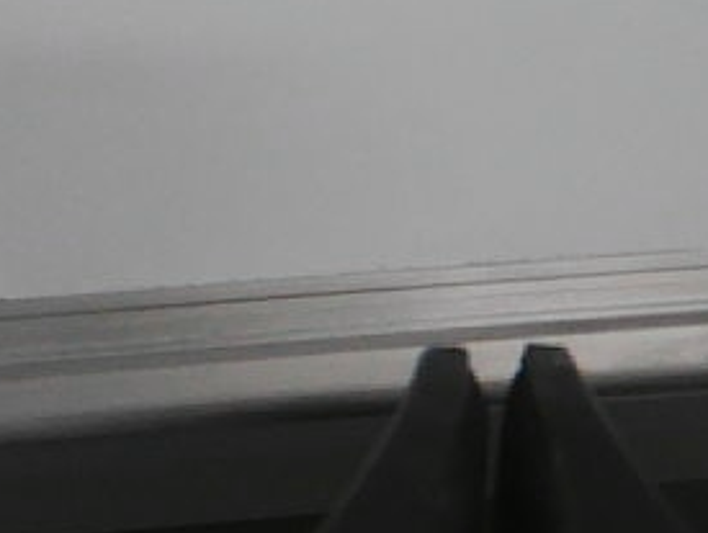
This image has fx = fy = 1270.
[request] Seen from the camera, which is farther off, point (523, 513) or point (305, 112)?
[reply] Point (305, 112)
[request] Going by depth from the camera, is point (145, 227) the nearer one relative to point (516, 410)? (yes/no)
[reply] No
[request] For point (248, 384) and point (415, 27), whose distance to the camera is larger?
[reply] Point (415, 27)
